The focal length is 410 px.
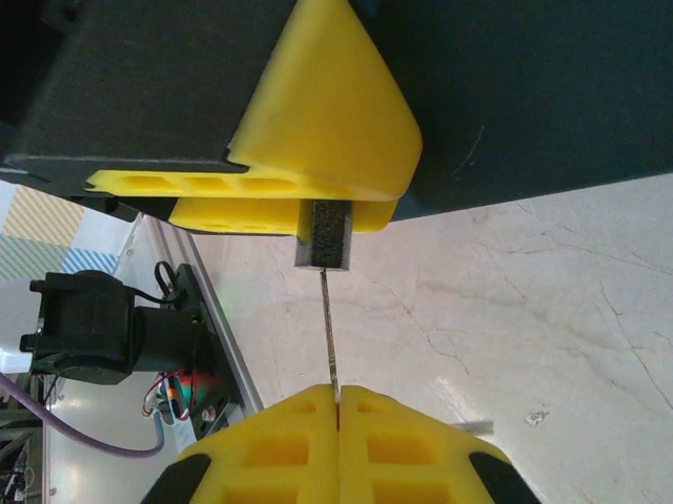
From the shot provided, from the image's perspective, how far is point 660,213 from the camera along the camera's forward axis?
0.173m

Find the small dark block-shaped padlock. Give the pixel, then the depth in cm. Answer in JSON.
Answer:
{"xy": [323, 235], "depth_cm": 9.0}

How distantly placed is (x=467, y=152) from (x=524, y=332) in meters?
0.146

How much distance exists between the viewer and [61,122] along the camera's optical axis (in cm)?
6.6

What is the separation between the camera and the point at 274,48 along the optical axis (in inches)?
2.54

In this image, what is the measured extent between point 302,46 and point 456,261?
19.3 centimetres

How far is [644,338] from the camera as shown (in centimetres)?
16.9

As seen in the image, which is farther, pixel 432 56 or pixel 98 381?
pixel 98 381

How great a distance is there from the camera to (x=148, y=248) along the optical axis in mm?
598

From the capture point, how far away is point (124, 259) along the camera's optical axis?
0.664 meters

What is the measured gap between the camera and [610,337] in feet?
0.581

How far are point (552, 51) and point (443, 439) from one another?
0.067 m

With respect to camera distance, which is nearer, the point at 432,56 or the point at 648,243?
the point at 432,56

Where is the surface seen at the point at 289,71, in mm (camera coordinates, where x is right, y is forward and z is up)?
(-7, 65, 29)

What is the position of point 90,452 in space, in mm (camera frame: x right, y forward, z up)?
(-354, 601, -292)

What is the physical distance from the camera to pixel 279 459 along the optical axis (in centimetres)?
7.2

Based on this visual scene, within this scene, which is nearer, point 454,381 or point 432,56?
point 432,56

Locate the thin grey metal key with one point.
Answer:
(328, 331)

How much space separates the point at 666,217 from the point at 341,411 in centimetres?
17.3
